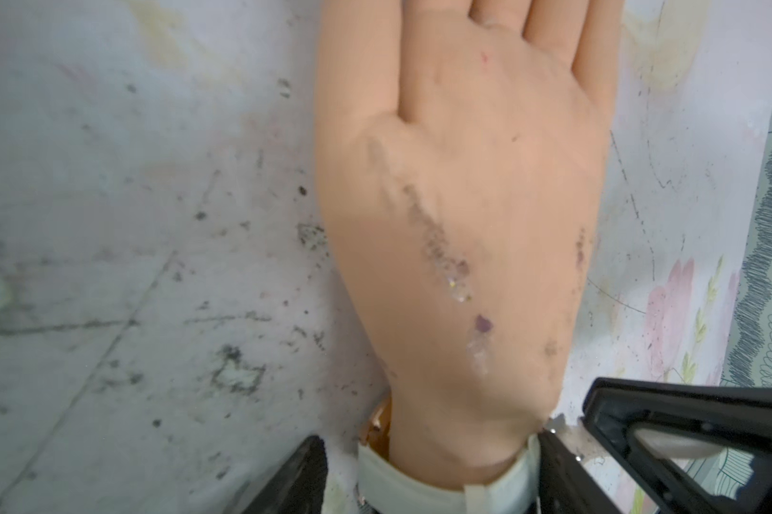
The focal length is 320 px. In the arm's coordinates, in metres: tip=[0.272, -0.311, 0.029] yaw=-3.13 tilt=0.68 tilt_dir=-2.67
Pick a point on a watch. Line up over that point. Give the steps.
Watch: at (438, 502)
Where the gripper would land: (428, 453)
Error right in the image ≈ -0.008 m (as if seen from straight overhead; perspective puts the point's pixel right of the landing spot)
Error up in the image ≈ 0.002 m
Image right, in the arm's axes = (cos(yaw), sin(yaw)) = (cos(-3.13), sin(-3.13)) = (-1.000, -0.012)
Image up, in the arm's axes = (-sin(yaw), cos(yaw)) = (0.012, -1.000)
Move = error right * image right + error up * image up = -0.008 * (-1.000, -0.012) + 0.002 * (0.012, -1.000) = (0.008, -0.002) m
Goal = tip + move = (0.272, -0.311) + (0.008, -0.002) = (0.280, -0.313) m
Distance to move = sqrt(0.008^2 + (-0.002)^2) = 0.008 m
Already lined up (within 0.02 m)? 0.008 < 0.02, so yes
